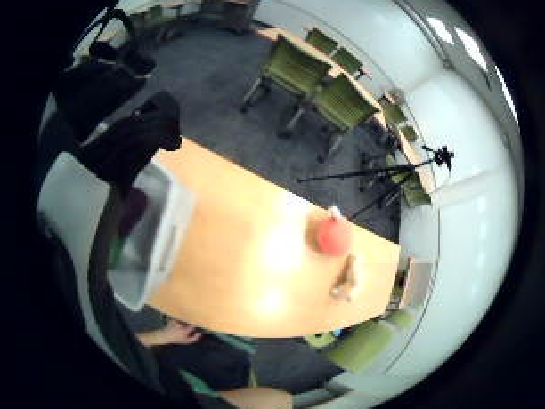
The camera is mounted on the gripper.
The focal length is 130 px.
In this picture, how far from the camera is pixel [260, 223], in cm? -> It's about 37.8 centimetres away.
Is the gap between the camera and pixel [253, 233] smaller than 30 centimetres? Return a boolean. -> False
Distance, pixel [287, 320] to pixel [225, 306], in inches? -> I'd say 8.4 inches.
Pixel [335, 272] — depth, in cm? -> 43.4 centimetres from the camera.
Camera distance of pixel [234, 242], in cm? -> 34.4 centimetres from the camera.
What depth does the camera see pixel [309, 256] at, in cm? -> Approximately 41.2 centimetres.
